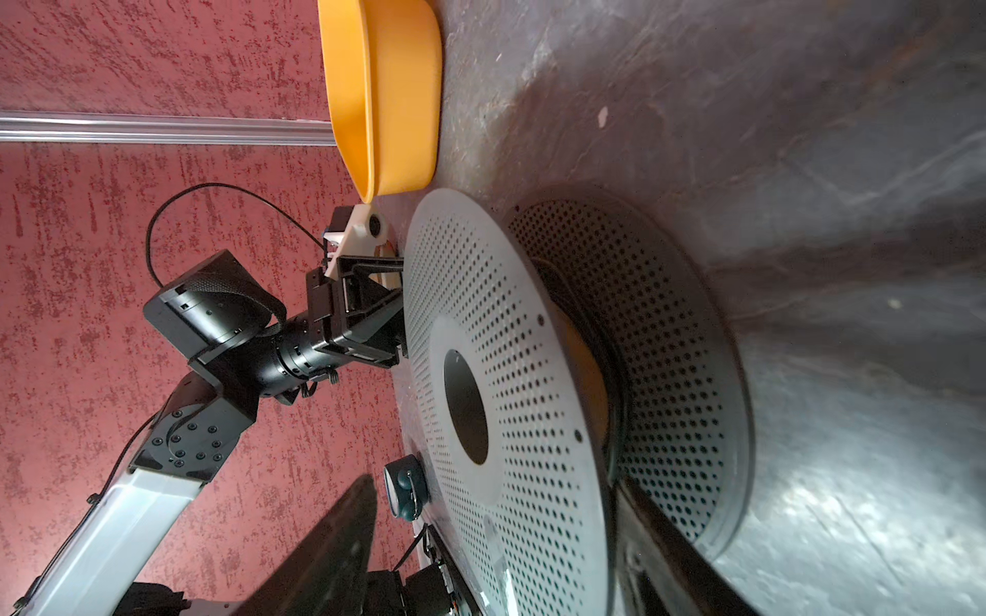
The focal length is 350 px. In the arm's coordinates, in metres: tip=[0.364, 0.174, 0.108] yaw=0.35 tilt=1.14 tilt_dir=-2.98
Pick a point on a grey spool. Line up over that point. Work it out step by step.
Grey spool: at (686, 456)
Where the gripper would land: (547, 470)
Gap right in the picture ≈ 0.000 m
Gap up in the picture ≈ -0.020 m, ignoring height (the point only appears above the landing spot because of the viewpoint)
Picture right, in the arm's axes = (cos(yaw), sin(yaw)) = (cos(0.35), sin(0.35)) = (0.939, 0.343)
Picture up, in the arm's axes = (-sin(yaw), cos(yaw)) = (-0.343, 0.939)
Move = gap right × picture right + gap up × picture up = 0.000 × (0.939, 0.343) + (-0.020) × (-0.343, 0.939) = (0.007, -0.019) m
Goal = tip + move = (0.364, 0.174) + (0.007, -0.019) = (0.371, 0.155) m
Length of the move = √(0.007² + (-0.019)²) = 0.02025 m
Lined up before moving (within 0.02 m)? 0.02025 ≥ 0.02, so no
